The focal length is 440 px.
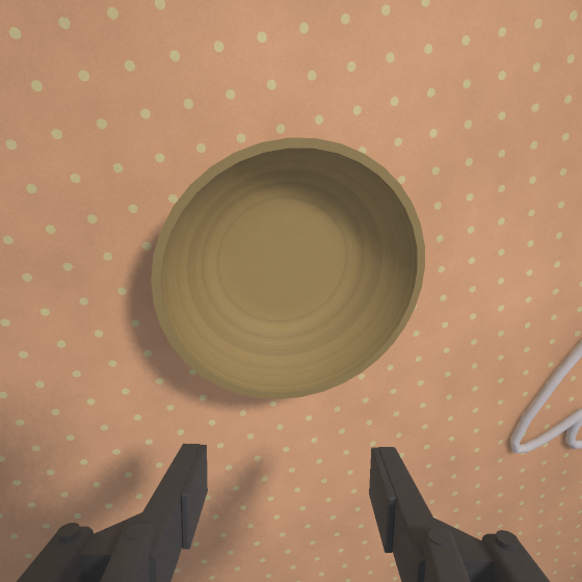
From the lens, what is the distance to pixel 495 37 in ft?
0.527

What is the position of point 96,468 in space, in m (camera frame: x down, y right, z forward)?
(0.079, -0.087, 0.198)

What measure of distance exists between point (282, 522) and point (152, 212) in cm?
17.6

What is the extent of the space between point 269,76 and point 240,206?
45 mm

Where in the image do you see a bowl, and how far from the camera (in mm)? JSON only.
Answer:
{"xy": [288, 268], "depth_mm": 175}

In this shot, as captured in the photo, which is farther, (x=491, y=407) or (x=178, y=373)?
(x=491, y=407)

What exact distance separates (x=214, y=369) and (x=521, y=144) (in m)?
0.151

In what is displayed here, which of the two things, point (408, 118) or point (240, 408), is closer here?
point (408, 118)

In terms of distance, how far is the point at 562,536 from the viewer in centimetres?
29.9

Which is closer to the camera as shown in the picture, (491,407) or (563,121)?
(563,121)

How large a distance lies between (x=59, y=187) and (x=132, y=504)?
0.491 feet

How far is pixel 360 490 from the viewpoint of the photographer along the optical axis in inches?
9.42

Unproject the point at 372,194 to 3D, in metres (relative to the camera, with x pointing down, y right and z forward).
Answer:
(-0.034, 0.029, 0.156)

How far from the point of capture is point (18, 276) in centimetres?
15.9

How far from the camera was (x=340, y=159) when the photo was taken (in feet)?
0.469

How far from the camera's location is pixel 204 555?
23.4 cm

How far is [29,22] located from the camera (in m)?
0.131

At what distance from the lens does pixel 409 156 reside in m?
0.171
